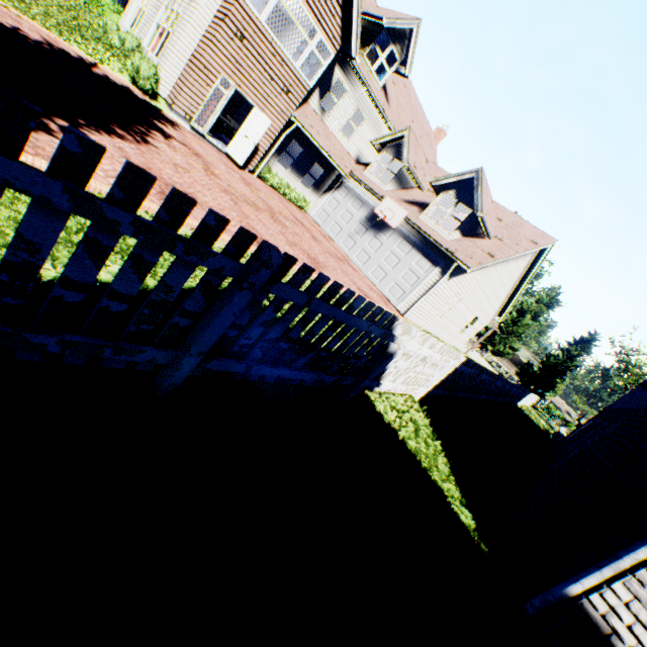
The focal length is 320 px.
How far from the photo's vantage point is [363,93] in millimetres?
17125

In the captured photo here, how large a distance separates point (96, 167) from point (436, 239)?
610 inches

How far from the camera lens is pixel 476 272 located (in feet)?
51.8

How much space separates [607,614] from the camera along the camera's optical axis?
2.96 metres

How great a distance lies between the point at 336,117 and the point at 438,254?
933 cm

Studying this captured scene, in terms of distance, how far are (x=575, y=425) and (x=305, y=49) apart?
82.0 metres

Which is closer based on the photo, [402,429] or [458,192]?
[402,429]

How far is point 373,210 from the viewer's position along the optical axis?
701 inches

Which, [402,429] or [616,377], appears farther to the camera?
[616,377]

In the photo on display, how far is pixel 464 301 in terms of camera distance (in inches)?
695

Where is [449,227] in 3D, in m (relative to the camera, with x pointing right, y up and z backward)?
(8.94, 6.78, -22.97)

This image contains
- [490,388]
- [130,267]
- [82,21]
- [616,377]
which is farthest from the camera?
[616,377]

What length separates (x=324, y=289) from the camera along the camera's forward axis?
854 cm

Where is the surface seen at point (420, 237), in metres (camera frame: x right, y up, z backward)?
(4.72, 4.23, -15.82)

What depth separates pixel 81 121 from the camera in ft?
21.3

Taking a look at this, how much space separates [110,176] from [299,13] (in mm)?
15755

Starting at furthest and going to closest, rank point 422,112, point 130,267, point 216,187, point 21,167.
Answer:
point 422,112, point 216,187, point 130,267, point 21,167

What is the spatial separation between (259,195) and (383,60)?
35.2ft

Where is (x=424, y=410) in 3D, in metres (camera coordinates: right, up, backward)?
(2.03, -1.76, -6.53)

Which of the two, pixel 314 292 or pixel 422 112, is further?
pixel 422 112

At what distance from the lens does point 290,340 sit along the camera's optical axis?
2.90 metres

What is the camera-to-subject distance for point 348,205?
62.0 ft

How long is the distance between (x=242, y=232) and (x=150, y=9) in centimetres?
2091
